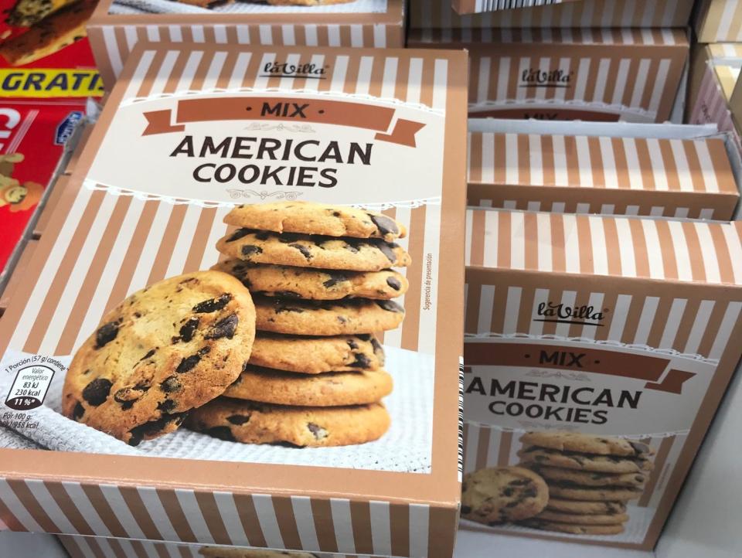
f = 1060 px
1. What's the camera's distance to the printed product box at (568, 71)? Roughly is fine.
roughly 56 cm
